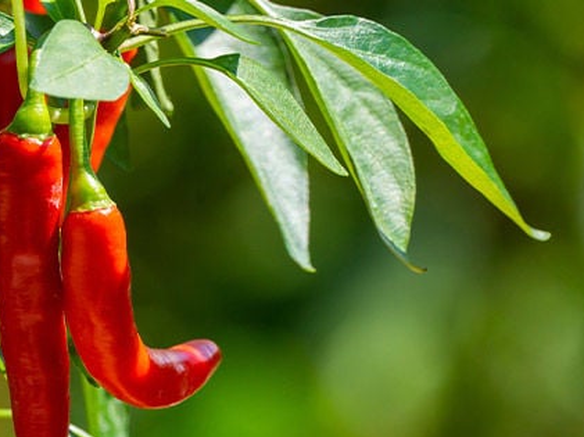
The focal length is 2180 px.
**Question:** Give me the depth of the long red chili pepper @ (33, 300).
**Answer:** That's 49.9 cm.

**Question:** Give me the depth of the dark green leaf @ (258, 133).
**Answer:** That's 62.8 cm.

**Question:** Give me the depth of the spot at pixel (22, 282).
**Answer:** That's 49.8 cm.

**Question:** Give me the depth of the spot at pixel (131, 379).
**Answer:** That's 51.7 cm.

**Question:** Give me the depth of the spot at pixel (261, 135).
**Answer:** That's 62.8 cm.

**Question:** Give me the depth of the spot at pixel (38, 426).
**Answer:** That's 51.0 cm.

